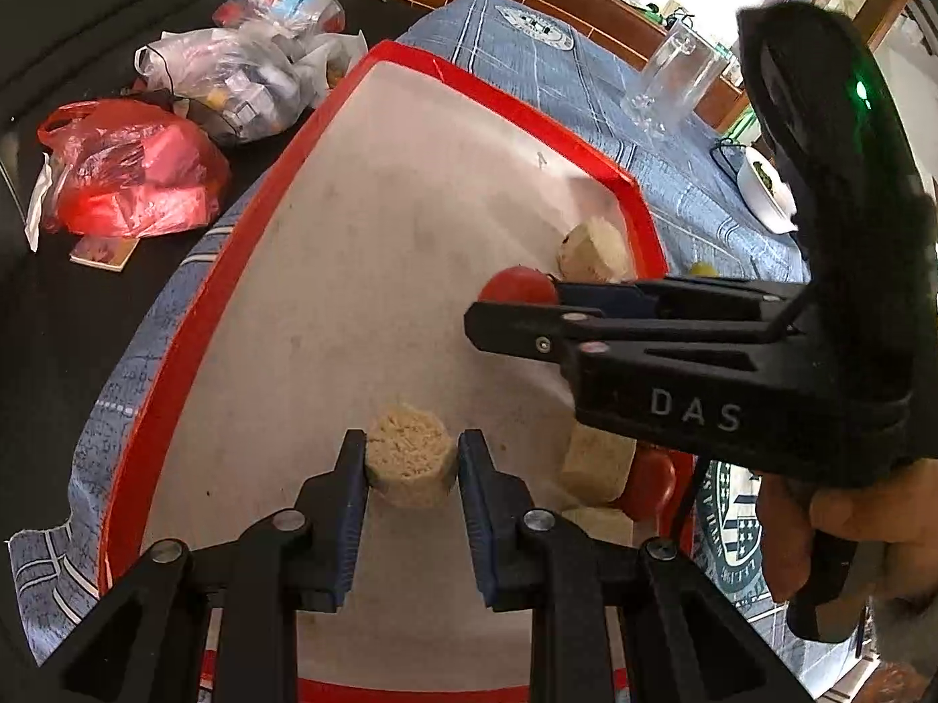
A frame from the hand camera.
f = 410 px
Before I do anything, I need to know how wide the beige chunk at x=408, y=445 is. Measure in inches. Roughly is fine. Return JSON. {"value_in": 1}
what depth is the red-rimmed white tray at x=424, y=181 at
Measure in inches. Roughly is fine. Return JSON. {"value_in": 8}
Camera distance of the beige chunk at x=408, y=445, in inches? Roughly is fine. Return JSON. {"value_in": 4}
